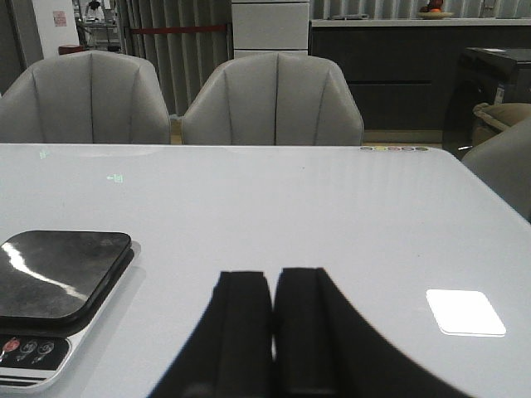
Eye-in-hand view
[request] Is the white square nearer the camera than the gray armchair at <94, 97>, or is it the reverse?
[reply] The white square is the nearer one.
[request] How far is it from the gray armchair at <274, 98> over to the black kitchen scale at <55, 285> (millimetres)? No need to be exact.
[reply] I'd say 876mm.
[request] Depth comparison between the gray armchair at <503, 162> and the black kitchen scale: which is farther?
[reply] The gray armchair is further away.
